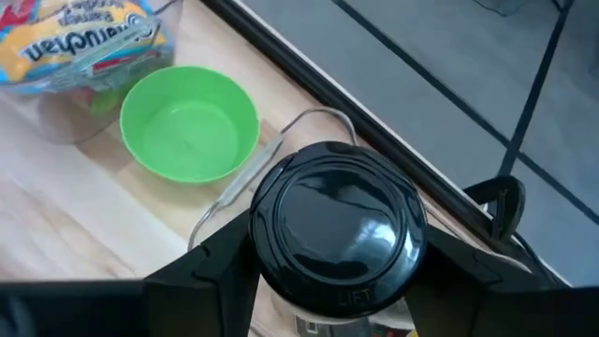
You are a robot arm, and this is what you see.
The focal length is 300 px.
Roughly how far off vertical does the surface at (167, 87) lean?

15°.

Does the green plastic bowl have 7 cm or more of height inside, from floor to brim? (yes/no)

No.

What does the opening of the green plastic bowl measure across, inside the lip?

11 cm.

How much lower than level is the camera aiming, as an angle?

61°.

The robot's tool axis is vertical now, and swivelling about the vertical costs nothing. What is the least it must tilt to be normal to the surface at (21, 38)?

20°.

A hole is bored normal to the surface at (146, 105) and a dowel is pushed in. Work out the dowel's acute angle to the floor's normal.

77°.

